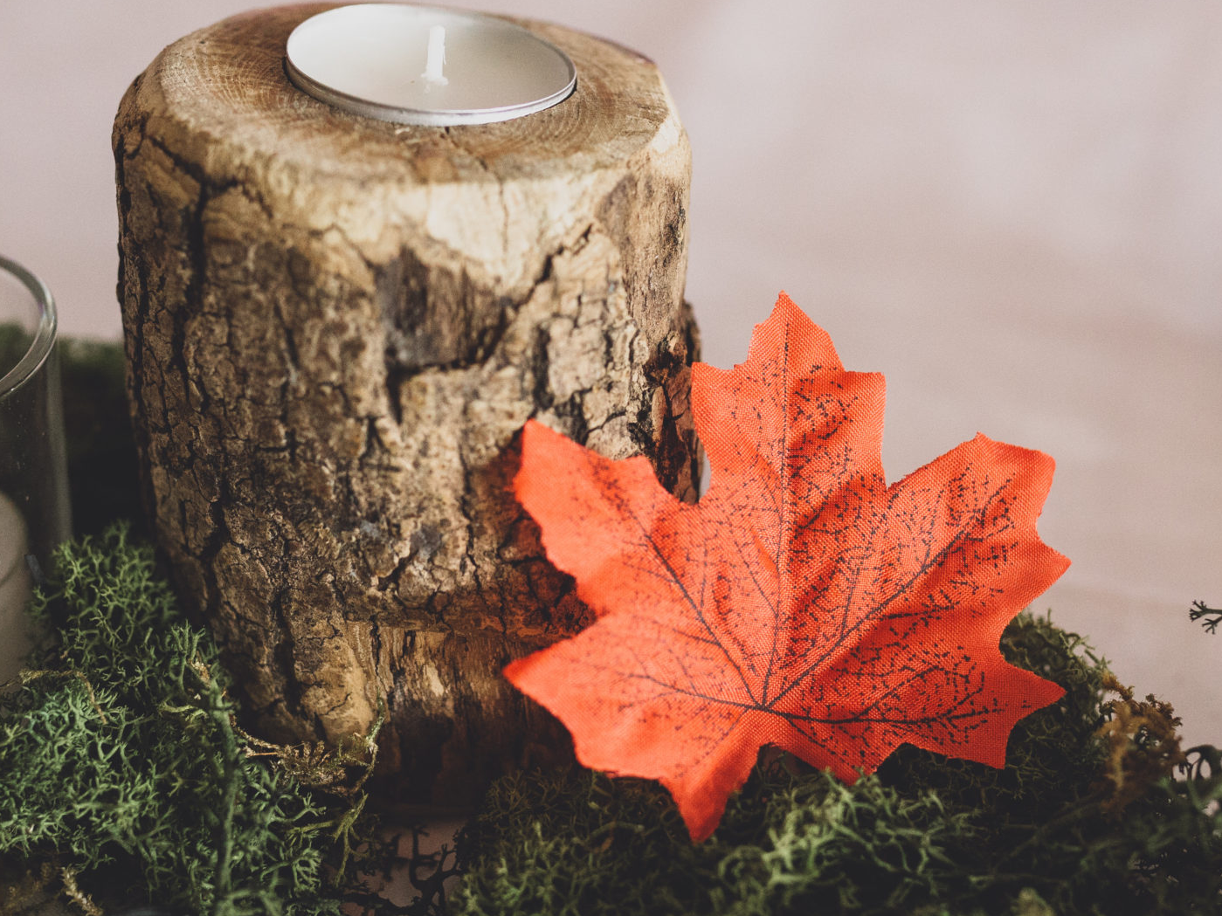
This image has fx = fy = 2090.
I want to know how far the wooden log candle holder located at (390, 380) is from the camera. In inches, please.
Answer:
Approximately 10 in.
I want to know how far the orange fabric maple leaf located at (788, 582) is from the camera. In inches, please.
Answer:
Approximately 10 in.
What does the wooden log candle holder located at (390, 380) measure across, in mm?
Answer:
Approximately 66 mm.
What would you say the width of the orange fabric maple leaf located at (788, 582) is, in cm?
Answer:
Approximately 7 cm.
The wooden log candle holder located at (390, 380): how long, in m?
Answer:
Approximately 0.10 m.
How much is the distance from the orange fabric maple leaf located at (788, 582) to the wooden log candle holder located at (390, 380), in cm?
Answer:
Approximately 6 cm.
